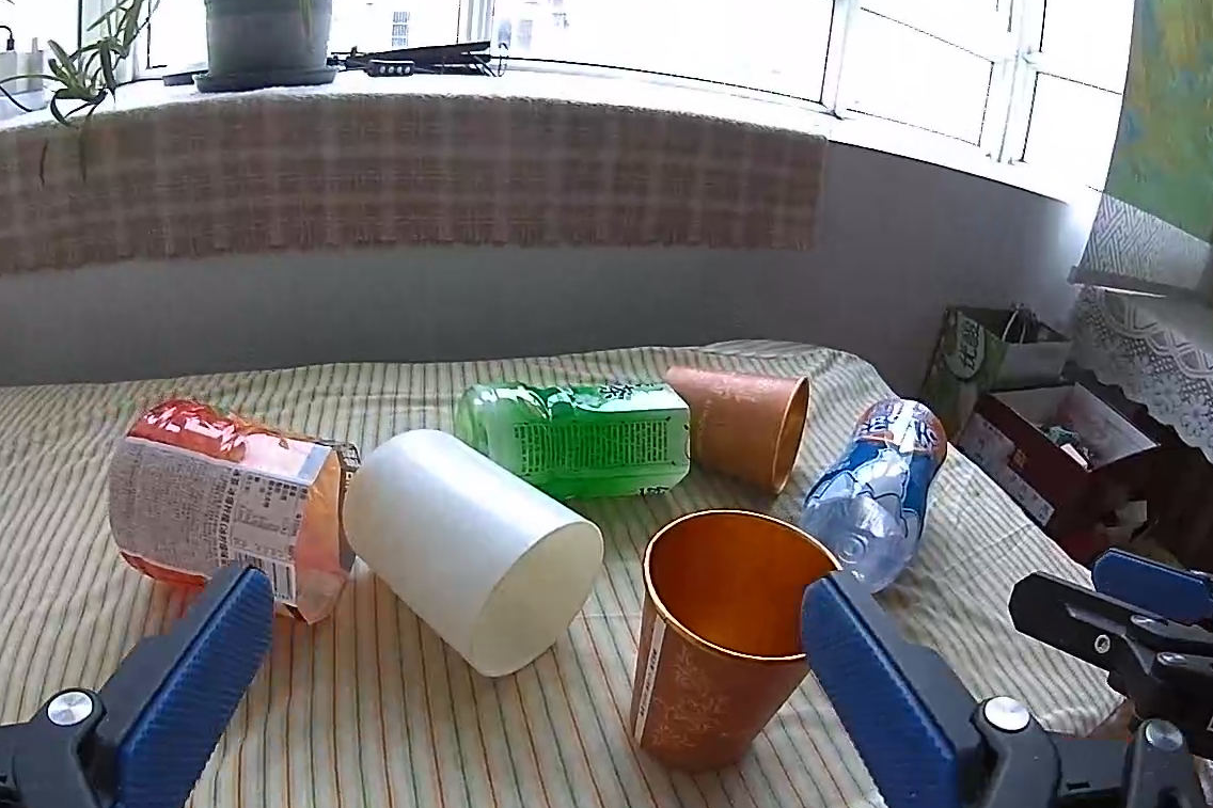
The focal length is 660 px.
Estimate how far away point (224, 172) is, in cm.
47.6
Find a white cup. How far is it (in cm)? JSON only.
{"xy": [471, 547], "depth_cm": 23.3}
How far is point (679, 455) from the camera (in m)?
0.350
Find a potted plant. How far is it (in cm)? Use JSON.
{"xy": [268, 2], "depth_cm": 49.5}
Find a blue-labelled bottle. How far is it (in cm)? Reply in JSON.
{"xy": [882, 493], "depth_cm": 27.8}
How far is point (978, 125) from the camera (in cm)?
155.0
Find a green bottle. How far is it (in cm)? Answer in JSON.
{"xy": [578, 440], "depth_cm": 33.1}
